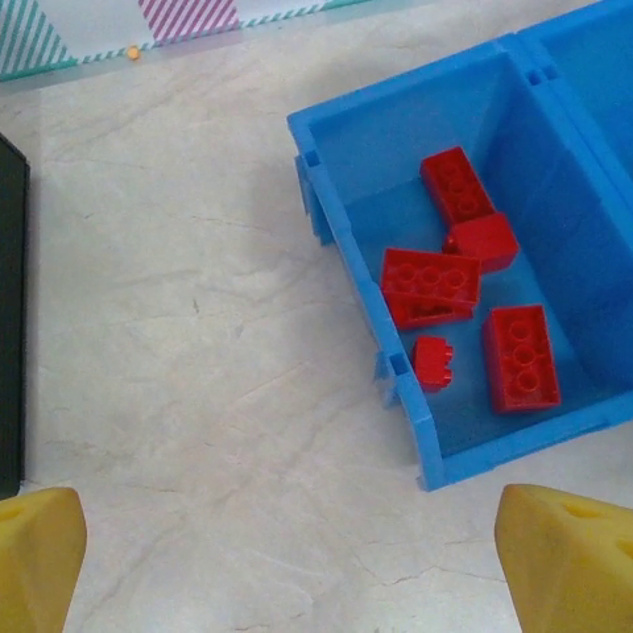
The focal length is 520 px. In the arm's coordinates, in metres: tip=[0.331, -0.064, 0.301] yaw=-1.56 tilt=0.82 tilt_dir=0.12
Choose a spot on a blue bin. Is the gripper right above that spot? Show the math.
Blue bin: pixel (627, 302)
Where the gripper would land: (334, 511)
Offset right in the image ≈ 0.170 m
Offset up in the image ≈ 0.109 m
Image right, in the arm's axes = (cos(yaw), sin(yaw)) = (cos(-1.56), sin(-1.56)) = (0.011, -1.000)
Image up, in the arm's axes = (-sin(yaw), cos(yaw)) = (1.000, 0.011)
Move = offset right * image right + offset up * image up = 0.170 * (0.011, -1.000) + 0.109 * (1.000, 0.011) = (0.111, -0.169) m
New position = tip + move = (0.331, -0.064) + (0.111, -0.169) = (0.442, -0.233) m
Length of the move = sqrt(0.111^2 + (-0.169)^2) = 0.202 m
Lined up (within 0.02 m)? 0.202 >= 0.02, so no
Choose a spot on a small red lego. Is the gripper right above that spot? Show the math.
Small red lego: pixel (430, 352)
Where the gripper would land: (334, 511)
Offset right in the image ≈ 0.068 m
Offset up in the image ≈ 0.099 m
Image right, in the arm's axes = (cos(yaw), sin(yaw)) = (cos(-1.56), sin(-1.56)) = (0.011, -1.000)
Image up, in the arm's axes = (-sin(yaw), cos(yaw)) = (1.000, 0.011)
Move = offset right * image right + offset up * image up = 0.068 * (0.011, -1.000) + 0.099 * (1.000, 0.011) = (0.100, -0.067) m
New position = tip + move = (0.331, -0.064) + (0.100, -0.067) = (0.431, -0.131) m
Length of the move = sqrt(0.100^2 + (-0.067)^2) = 0.120 m
Lined up (within 0.02 m)? 0.120 >= 0.02, so no
